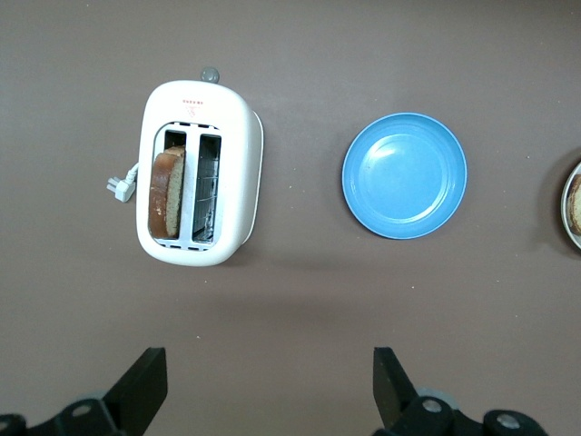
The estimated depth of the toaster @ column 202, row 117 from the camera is 400 mm.
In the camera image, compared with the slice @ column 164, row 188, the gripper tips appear lower.
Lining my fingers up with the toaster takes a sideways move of 94 mm to the left.
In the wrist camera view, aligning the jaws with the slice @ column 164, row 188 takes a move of 126 mm to the left and 79 mm up.
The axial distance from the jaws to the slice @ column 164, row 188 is 213 mm.
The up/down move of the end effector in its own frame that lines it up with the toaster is 160 mm up.
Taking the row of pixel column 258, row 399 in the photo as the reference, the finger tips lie above it.
